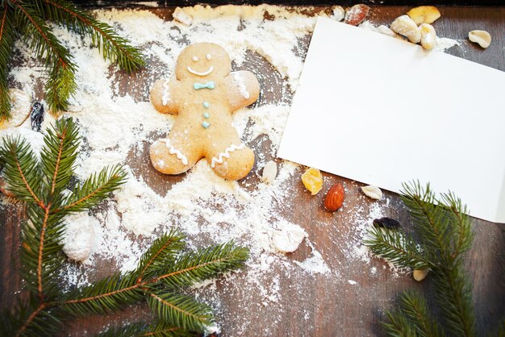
width of the gingerbread man cookie located at column 203, row 114 (cm):
7.7
longest extent of the cookie head located at column 202, row 62 (cm):
4.3
the cookie head located at column 202, row 62 camera distance (cm):
61.2
